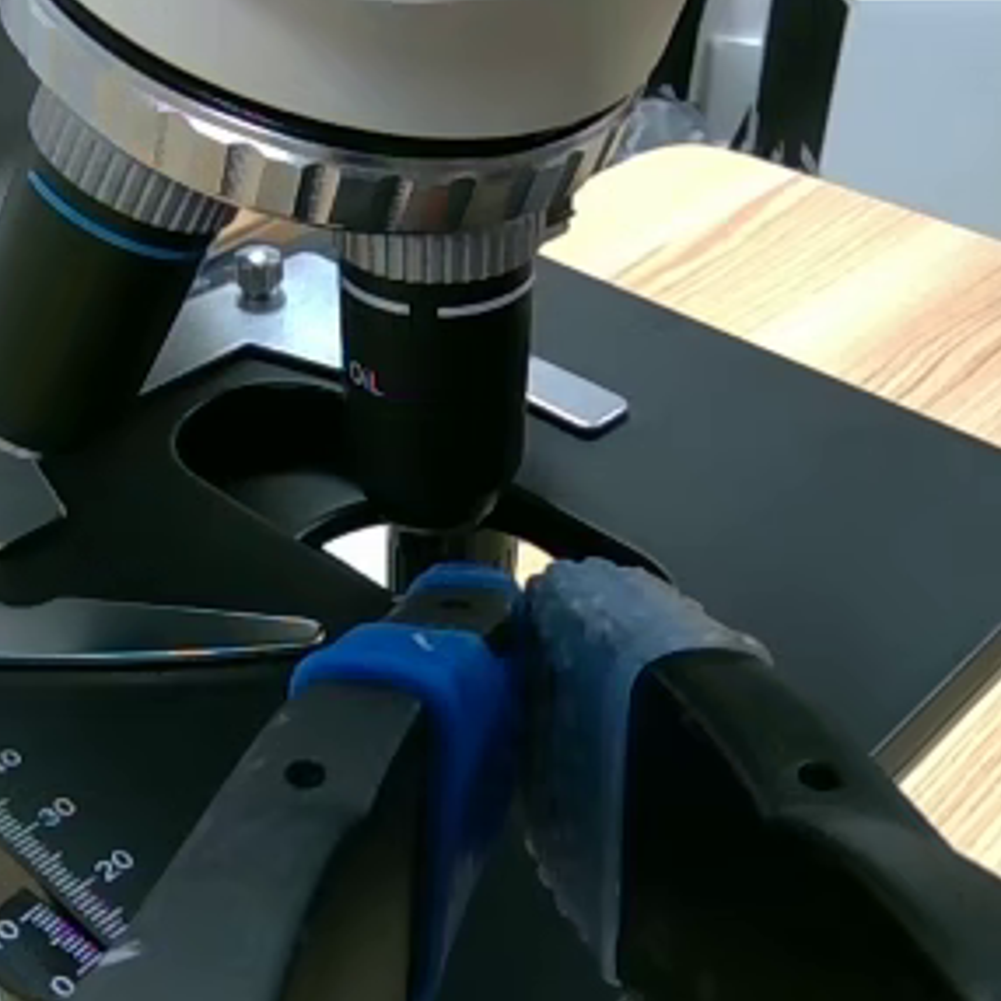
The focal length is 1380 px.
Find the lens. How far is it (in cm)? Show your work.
Pixel: (439, 376)
Opposite edges: (348, 395), (523, 395)
Apparent size = 523 - 348 = 175 px
Actual size ≈ 2.0 cm
Distance from the camera = focal length * actual size / apparent size = 1380 * 2.0 / 175 = 15.8 cm
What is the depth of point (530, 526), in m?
0.186
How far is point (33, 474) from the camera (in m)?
0.184
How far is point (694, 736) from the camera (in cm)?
10.0
